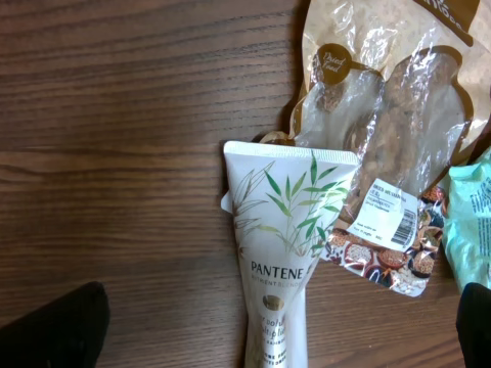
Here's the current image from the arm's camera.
**Question:** Which way is the green packet @ x=486, y=224 from the fingertips, left or right, and how far, in inches? No need to be exact. Use a full sentence.
**Answer:** With respect to the gripper tips, the lateral displacement of the green packet @ x=486, y=224 is 6 inches right.

**Question:** tcp to the white barcode label @ x=384, y=225 along the approach axis, how far
(Unit: inches) No need to be exact. Use a full sentence.
**Answer:** For the fingertips to be even with the white barcode label @ x=384, y=225, the arm must advance 4 inches.

**Question:** What distance along the pointing axis separates the jaws from the tube @ x=288, y=180, in inches? No need to be exact. Use a full sentence.
**Answer:** The fingertips would draw even with the tube @ x=288, y=180 after a forward move of 4 inches.

**Question:** Which way is the white barcode label @ x=384, y=225 from the gripper, left or right? Use a full sentence.
**Answer:** To grasp the white barcode label @ x=384, y=225, the jaws have to slide right.

